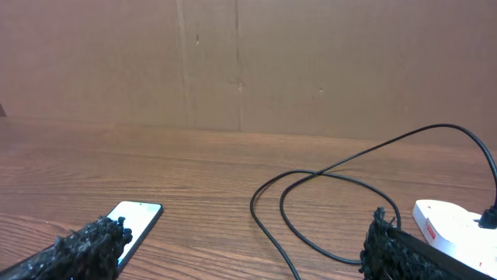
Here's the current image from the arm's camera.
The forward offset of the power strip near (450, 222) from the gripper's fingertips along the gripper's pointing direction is 5.5 inches.
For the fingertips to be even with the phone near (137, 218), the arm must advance 8.3 inches.
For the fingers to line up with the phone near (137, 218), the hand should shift 6.3 inches left.
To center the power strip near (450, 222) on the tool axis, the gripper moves 8.7 inches right and 4.9 inches down.
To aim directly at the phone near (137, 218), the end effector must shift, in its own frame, down.
